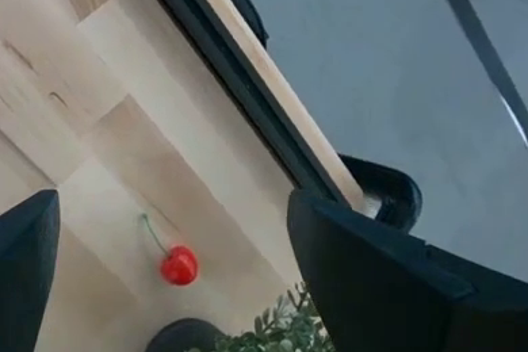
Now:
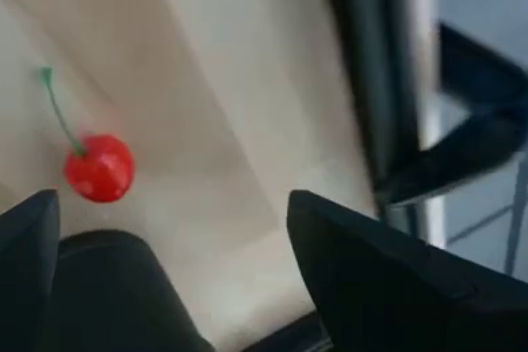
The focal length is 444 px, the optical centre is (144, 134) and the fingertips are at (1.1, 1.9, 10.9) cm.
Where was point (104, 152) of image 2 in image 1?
[180, 253]
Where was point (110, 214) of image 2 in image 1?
[187, 306]
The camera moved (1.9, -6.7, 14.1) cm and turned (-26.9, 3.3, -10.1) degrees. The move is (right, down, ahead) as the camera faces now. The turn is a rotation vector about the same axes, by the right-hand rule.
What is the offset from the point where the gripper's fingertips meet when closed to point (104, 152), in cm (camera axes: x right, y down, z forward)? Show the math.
Same point in image 1: (180, 253)
Lens distortion: small
Without the rotation = (180, 253) rotated by (26.9, -3.3, 10.1) degrees = (151, 44)
Parallax in y = 44 - 152 = -108 px
Pixels from centre = 44 - 134 = -90 px
Depth = (focal length * move down - pixels from centre * move ahead) / parallax = (444 * (-6.7) - (-90) * 14.1) / (-108) = (-2974.8 - (-1269)) / (-108) = -1705.8 / (-108) = 15.8 cm
Right of the camera = (x - centre x) * depth / focal length = (104 - 144) * 15.8 / 444 = -1.4 cm
Down from the camera = (y - centre y) * depth / focal length = (152 - 134) * 15.8 / 444 = 0.6 cm
From the fingertips = (right, down, depth) - fingertips = (-1.4, 0.6, 15.8) - (1.1, 1.9, 10.9) = (-2.5, -1.3, 4.9) cm
Is that point where the fingertips would close? no
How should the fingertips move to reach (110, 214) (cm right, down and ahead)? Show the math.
Same point in image 1: (187, 306)
Lens distortion: small
Without the rotation = (187, 306) rotated by (26.9, -3.3, 10.1) degrees = (148, 93)
Parallax in y = 93 - 214 = -121 px
Pixels from centre = 93 - 134 = -41 px
Depth = (focal length * move down - pixels from centre * move ahead) / parallax = (444 * (-6.7) - (-41) * 14.1) / (-121) = (-2974.8 - (-578.1)) / (-121) = -2396.7 / (-121) = 19.8 cm
Right of the camera = (x - centre x) * depth / focal length = (110 - 144) * 19.8 / 444 = -1.5 cm
Down from the camera = (y - centre y) * depth / focal length = (214 - 134) * 19.8 / 444 = 3.6 cm
From the fingertips = (right, down, depth) - fingertips = (-1.5, 3.6, 19.8) - (1.1, 1.9, 10.9) = (-2.6, 1.7, 8.9) cm
Is that point where the fingertips would close? no
